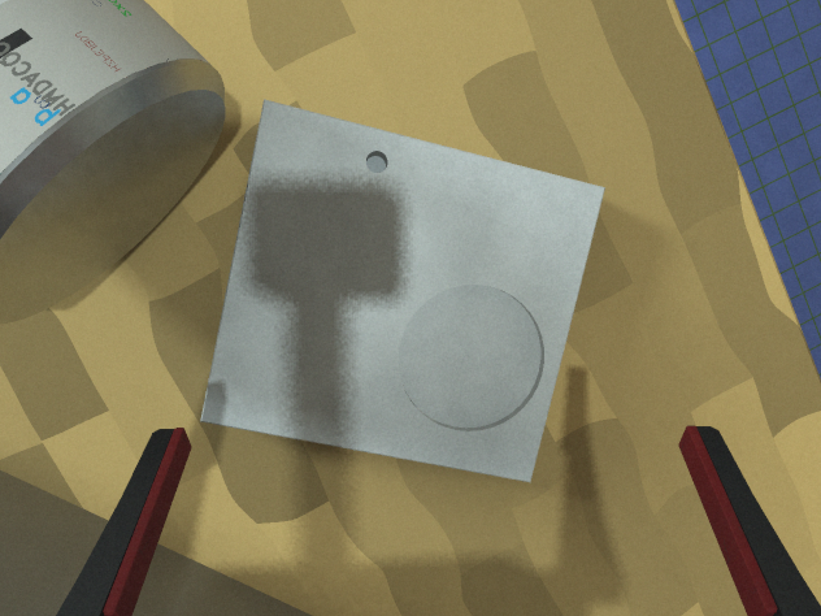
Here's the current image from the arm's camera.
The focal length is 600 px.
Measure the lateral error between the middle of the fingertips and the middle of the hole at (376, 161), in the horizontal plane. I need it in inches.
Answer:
3 in.
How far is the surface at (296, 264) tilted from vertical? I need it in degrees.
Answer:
90 deg.
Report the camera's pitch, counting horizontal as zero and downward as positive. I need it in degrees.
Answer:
82 deg.
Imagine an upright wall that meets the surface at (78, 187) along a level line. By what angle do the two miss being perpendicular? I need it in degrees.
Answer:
90 deg.
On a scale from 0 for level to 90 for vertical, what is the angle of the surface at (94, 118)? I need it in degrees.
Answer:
51 deg.
